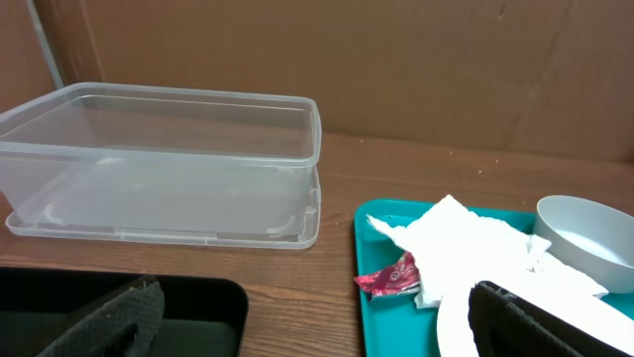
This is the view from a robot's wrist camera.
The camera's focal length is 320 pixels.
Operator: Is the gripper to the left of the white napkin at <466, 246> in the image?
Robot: yes
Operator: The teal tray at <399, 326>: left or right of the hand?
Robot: Should be right.
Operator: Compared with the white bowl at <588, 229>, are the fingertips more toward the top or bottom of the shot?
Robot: The fingertips are closer to the bottom edge than the white bowl at <588, 229>.
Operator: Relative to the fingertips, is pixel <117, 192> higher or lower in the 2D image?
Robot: In the 2D image, pixel <117, 192> appears higher than the fingertips.
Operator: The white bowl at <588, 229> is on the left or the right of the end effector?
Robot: The answer is right.
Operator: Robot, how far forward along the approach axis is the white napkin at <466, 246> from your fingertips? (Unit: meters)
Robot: 0.199 m ahead.
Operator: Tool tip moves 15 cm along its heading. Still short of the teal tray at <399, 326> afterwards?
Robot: no
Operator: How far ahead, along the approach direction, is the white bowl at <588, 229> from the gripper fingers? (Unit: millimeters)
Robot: Approximately 245 mm.
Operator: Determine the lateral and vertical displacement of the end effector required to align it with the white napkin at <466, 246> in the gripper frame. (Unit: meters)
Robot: Go 0.153 m right and 0.137 m down.
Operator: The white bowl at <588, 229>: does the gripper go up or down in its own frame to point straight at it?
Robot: It's down in the gripper's frame.
